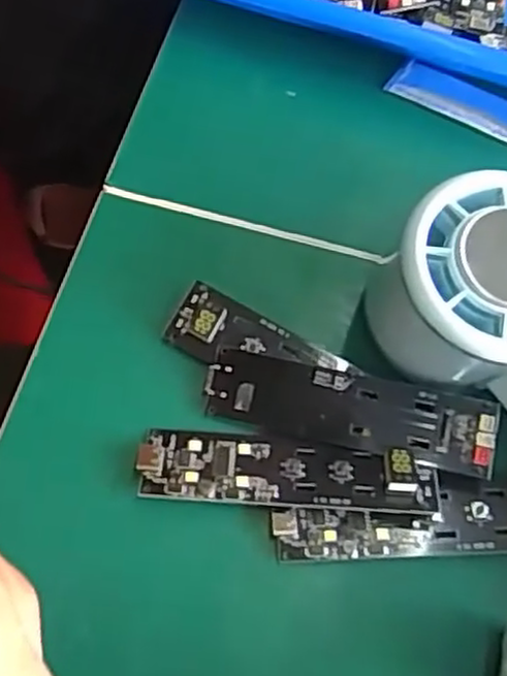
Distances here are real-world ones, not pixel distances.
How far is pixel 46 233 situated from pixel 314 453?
1.813 ft

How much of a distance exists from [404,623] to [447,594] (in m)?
0.016

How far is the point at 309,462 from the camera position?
0.802ft

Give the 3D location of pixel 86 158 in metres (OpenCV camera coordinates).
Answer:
(-0.099, -0.107, 0.426)

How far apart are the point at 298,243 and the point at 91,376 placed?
91 mm

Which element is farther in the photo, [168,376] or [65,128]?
[65,128]

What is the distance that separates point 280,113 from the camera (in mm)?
300

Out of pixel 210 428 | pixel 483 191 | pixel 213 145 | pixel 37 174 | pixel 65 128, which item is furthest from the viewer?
pixel 37 174

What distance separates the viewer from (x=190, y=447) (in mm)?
245

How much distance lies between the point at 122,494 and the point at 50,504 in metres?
0.022

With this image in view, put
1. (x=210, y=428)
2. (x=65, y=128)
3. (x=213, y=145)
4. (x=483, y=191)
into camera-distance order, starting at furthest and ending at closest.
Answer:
(x=65, y=128) > (x=213, y=145) > (x=210, y=428) > (x=483, y=191)

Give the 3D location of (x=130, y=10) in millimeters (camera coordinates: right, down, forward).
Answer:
(-69, -183, 395)

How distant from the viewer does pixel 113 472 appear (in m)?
0.243

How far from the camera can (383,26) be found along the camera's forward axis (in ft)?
0.957

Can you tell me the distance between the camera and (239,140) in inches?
11.57

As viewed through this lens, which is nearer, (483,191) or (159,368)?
(483,191)

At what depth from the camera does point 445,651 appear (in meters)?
0.232

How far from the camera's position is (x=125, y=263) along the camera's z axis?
27.3 centimetres

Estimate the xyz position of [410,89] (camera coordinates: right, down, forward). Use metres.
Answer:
(0.066, -0.105, 0.305)

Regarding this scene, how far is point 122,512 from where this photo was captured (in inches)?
9.40

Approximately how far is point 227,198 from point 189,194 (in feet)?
0.049

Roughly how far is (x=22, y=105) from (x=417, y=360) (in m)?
0.284

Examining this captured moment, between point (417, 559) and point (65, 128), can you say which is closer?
point (417, 559)
